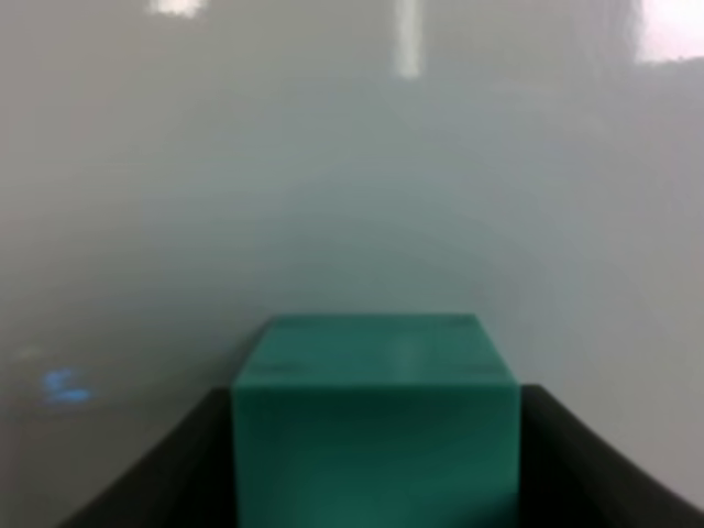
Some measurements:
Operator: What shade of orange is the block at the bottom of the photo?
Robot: The block is not orange; it is a dark teal-green.
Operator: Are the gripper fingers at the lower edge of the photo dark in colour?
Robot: Yes, the gripper fingers are dark in colour.
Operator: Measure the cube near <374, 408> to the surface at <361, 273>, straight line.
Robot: 4.1 centimeters.
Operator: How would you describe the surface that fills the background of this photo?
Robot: It is a smooth, glossy surface of a pale grey or whitish colour.
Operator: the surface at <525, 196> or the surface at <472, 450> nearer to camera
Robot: The surface at <472, 450>.
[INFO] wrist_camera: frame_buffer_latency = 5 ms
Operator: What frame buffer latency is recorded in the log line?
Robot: The recorded frame buffer latency is 5 ms.
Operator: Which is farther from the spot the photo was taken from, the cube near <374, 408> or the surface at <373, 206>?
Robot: The surface at <373, 206>.
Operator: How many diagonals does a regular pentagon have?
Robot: A regular pentagon has five diagonals.
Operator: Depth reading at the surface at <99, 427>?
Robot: 13.8 centimeters.
